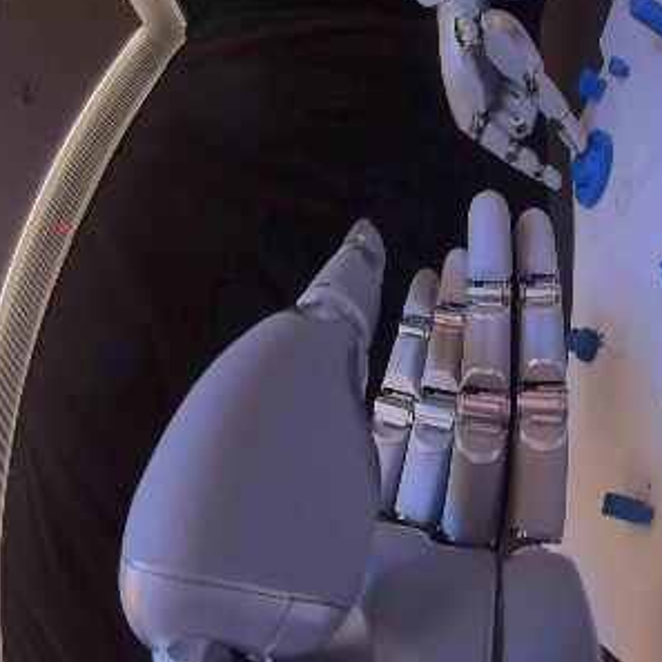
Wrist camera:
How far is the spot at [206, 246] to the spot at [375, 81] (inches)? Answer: 22.6 inches
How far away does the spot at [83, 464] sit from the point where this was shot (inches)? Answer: 27.0 inches
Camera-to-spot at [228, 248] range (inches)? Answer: 28.1 inches
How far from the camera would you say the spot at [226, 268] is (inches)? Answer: 27.6 inches
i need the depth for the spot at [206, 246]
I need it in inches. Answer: 28.8 inches
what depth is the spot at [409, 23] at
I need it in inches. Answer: 28.9 inches
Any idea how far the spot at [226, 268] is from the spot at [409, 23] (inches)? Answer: 31.5 inches
